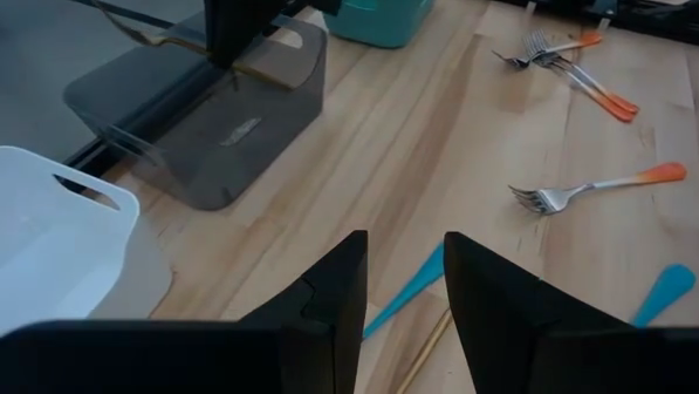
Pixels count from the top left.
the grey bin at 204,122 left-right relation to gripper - Left.
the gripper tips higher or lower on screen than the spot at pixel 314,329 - Higher.
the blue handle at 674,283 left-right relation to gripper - Right.
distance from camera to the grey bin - 39.0 cm.
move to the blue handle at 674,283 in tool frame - Right: 22.4 cm, down: 11.8 cm, forward: 15.7 cm.
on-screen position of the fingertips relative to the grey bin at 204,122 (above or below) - Below.
